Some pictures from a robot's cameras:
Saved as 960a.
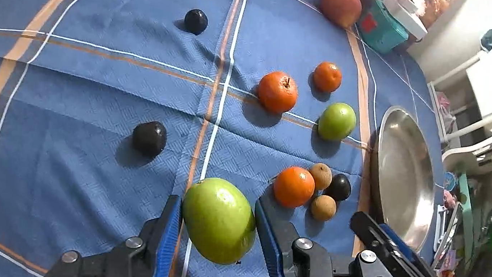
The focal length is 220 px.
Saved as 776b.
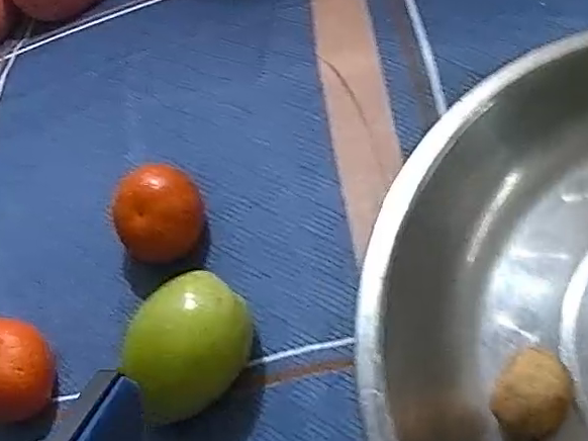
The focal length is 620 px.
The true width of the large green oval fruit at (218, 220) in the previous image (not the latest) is 3.6 centimetres.
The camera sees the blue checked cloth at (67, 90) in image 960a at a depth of 16.1 centimetres.
